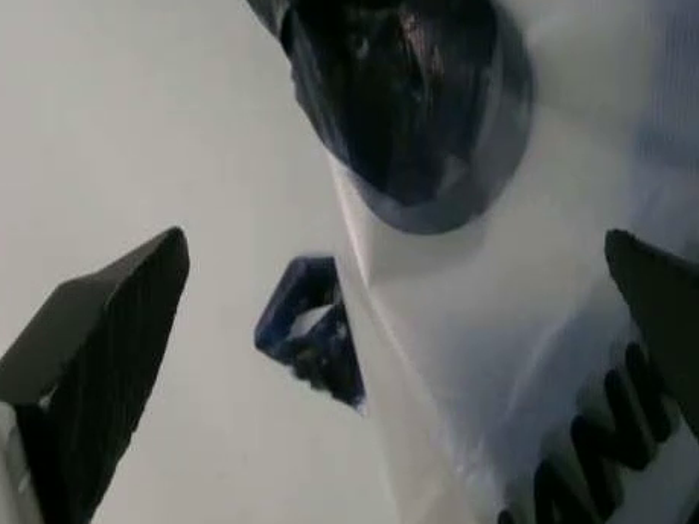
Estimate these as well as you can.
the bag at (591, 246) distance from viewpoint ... 0.129 meters.
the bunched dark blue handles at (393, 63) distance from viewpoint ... 0.135 meters.
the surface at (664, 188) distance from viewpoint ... 0.127 meters.
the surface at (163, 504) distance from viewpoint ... 0.340 meters.
